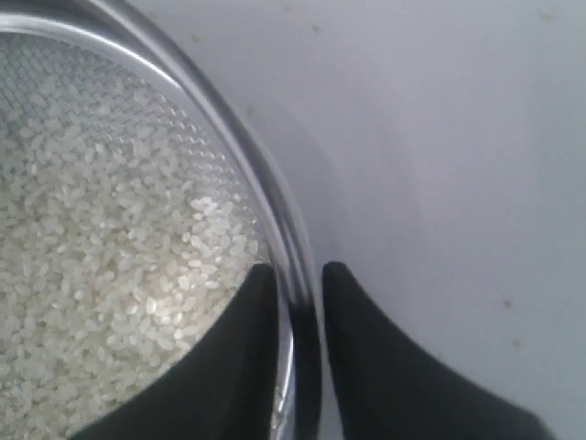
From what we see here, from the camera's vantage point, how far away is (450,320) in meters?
0.138

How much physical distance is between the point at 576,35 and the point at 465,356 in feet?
0.329

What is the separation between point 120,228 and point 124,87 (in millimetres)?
43

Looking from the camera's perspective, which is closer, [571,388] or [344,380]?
[344,380]

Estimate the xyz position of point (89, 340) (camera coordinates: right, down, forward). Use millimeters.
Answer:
(-63, 44, 142)

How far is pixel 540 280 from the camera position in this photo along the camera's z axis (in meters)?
0.135

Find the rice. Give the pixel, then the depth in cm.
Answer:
(101, 237), 14.2 cm

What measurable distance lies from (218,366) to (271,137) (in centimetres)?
7.8

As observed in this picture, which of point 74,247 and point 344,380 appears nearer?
point 344,380

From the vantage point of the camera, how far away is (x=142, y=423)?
61mm

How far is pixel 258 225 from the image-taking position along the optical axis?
0.132m

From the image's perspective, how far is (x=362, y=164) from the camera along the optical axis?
138 millimetres

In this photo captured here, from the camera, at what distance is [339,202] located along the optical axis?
139 mm

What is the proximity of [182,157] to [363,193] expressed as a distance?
0.184 feet

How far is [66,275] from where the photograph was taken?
0.143 meters

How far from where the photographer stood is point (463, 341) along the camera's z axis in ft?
0.451

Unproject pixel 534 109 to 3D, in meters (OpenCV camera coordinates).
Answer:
(0.072, -0.027, 0.134)
